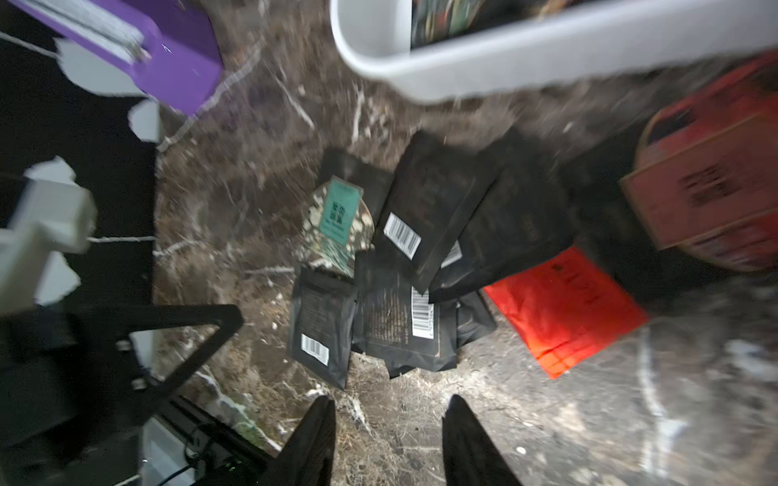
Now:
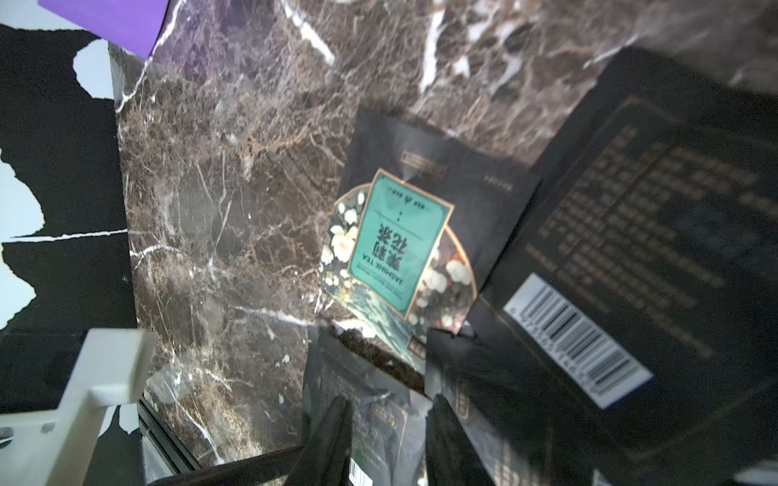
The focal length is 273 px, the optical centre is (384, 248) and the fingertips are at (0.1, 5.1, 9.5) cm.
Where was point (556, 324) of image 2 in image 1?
[399, 232]
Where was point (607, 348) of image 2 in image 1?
[411, 235]
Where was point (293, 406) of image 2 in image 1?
[282, 327]
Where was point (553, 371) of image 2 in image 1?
[398, 251]
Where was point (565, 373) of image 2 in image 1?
[401, 251]
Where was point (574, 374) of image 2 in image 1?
[403, 250]
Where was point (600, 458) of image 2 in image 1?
[411, 279]
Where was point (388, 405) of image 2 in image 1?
[337, 296]
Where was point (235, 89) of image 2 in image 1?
[256, 137]
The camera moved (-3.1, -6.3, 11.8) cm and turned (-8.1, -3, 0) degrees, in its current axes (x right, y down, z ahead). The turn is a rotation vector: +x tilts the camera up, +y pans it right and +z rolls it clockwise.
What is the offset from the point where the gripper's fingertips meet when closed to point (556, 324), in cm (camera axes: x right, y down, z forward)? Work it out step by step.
Match in image 1: (399, 232)
Lens distortion: small
Without the rotation = (399, 232) rotated by (8.1, 3, 0) degrees = (414, 193)
Shift in x = 414 − 556 = -142 px
Pixels from centre = 414 − 384 = 30 px
Depth = (focal length × move right − pixels from centre × move ahead) / shift = (273 × (-3.1) − 30 × 11.8) / (-142) = (-846.3 − 354) / (-142) = -1200.3 / (-142) = 8.5 cm
Right of the camera ≈ 5.3 cm
Down from the camera ≈ 2.2 cm
Offset = (right, down, depth) − fingertips = (5.3, 2.2, 8.5) − (0.1, 5.1, 9.5) = (5.2, -2.9, -1.0) cm
Between the fingers? no
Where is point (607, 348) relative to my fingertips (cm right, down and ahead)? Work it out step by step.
Match in image 1: (411, 235)
Lens distortion: small
Without the rotation = (411, 235) rotated by (8.1, 3, 0) degrees = (426, 196)
Shift in x = 426 − 607 = -181 px
Pixels from centre = 426 − 384 = 42 px
Depth = (focal length × move right − pixels from centre × move ahead) / shift = (273 × (-3.1) − 42 × 11.8) / (-181) = (-846.3 − 495.6) / (-181) = -1341.9 / (-181) = 7.4 cm
Right of the camera ≈ 6.1 cm
Down from the camera ≈ 2.5 cm
Offset = (right, down, depth) − fingertips = (6.1, 2.5, 7.4) − (0.1, 5.1, 9.5) = (6.0, -2.6, -2.1) cm
Between the fingers? no
